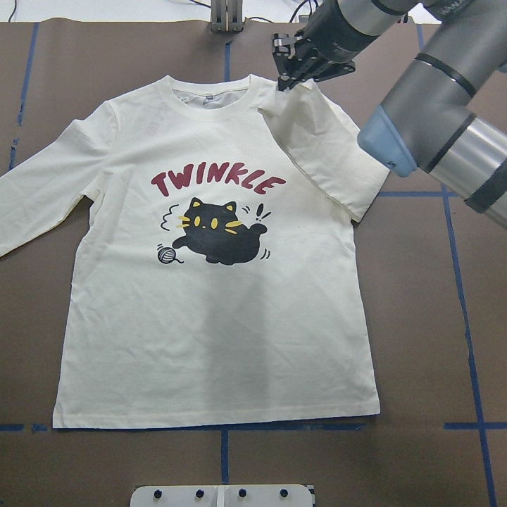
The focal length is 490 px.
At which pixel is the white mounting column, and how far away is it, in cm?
(263, 495), 70.9 cm
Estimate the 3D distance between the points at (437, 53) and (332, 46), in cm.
12.9
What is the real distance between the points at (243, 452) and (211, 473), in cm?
5.7
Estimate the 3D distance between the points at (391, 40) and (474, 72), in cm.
60.6
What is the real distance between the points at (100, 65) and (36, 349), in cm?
57.4
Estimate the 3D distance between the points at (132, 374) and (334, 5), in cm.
59.0
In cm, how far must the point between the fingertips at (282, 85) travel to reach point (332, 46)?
15.5
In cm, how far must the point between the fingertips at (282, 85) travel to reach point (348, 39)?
17.5
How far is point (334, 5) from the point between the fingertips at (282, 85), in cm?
18.6
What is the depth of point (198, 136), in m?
0.931
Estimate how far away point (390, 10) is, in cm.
51.0
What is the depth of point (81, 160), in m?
0.909
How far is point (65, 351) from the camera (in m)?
0.792
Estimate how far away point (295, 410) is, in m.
0.760
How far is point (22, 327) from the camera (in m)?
0.806
